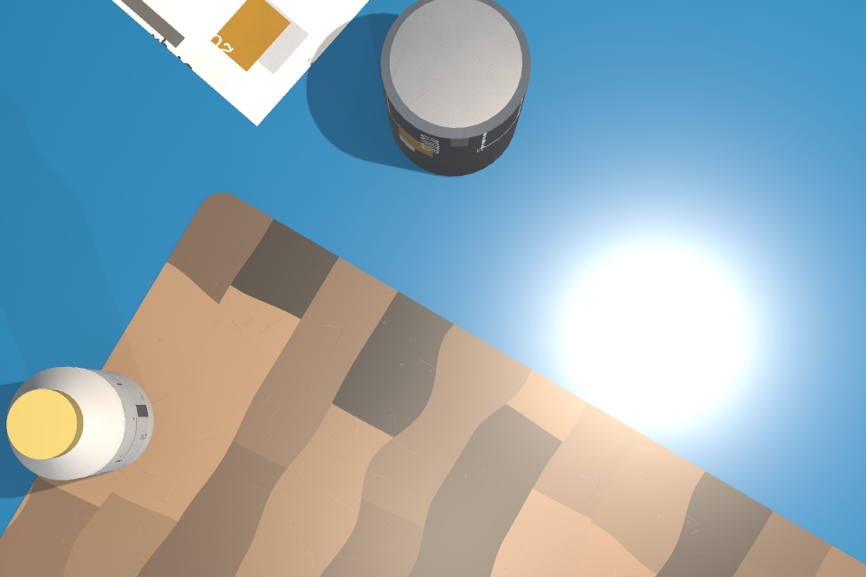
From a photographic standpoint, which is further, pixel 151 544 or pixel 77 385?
pixel 151 544

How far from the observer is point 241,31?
821 mm

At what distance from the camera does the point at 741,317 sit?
0.81 metres

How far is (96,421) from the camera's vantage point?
705 millimetres

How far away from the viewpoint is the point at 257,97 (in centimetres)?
81.9

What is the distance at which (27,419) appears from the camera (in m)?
0.68

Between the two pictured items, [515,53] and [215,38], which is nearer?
[515,53]

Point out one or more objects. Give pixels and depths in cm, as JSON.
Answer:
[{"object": "bottle", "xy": [78, 422], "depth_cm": 68.4}]

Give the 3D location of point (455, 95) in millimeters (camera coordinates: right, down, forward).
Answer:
(10, -84, 695)

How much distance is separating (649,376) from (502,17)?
212 millimetres

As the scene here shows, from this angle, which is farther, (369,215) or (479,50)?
(369,215)

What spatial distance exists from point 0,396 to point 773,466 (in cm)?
39.2

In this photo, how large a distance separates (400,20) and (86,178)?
209 mm

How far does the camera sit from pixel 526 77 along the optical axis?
2.291 ft

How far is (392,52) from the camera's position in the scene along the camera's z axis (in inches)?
27.43

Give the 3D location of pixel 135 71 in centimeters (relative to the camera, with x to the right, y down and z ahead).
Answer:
(-15.3, -11.1, 82.0)

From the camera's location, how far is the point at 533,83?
0.82 metres

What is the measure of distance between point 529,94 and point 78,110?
0.759ft
